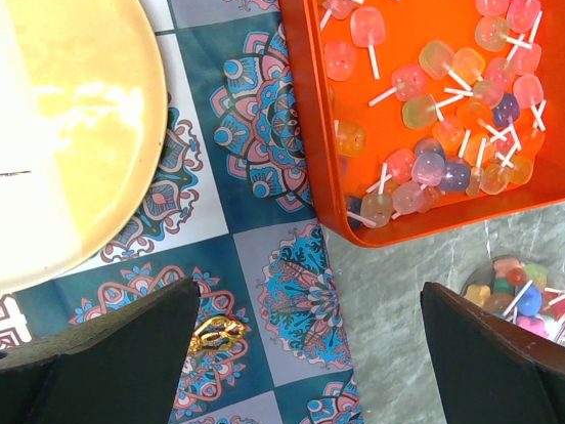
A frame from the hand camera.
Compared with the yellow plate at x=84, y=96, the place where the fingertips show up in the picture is lower.
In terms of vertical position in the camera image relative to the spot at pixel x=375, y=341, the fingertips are further up.
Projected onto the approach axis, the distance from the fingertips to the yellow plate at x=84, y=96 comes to 0.103 m.
